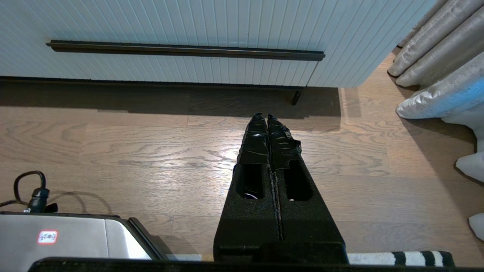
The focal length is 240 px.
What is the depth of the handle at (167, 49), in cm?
51.6
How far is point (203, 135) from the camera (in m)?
0.73
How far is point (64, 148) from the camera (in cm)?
71.7
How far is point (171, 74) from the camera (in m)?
0.63
